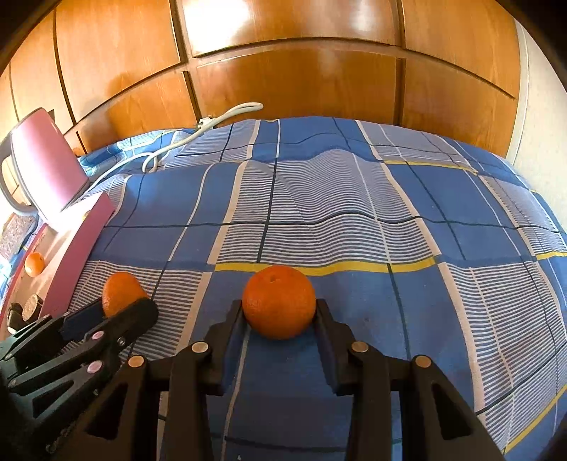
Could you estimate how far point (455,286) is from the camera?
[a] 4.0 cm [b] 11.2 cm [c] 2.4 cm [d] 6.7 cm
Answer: b
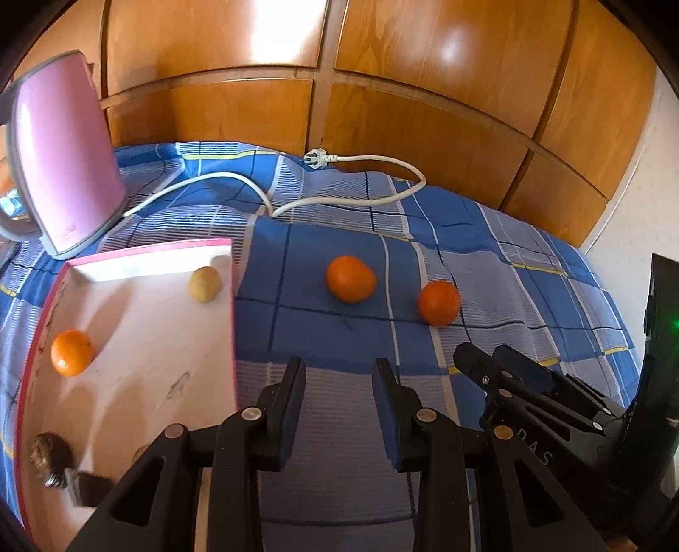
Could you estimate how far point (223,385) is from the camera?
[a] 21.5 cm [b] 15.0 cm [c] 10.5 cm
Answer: b
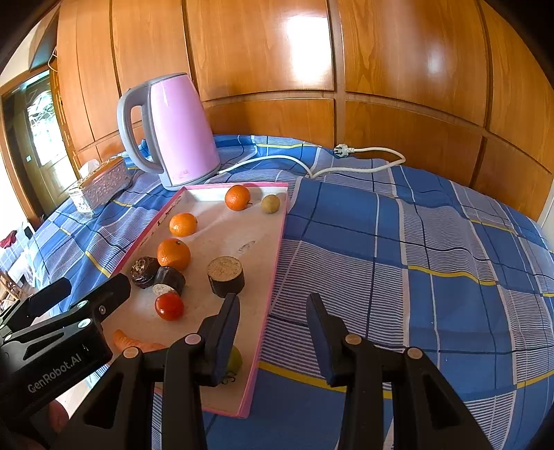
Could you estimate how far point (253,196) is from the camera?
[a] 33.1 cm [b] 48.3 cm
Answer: a
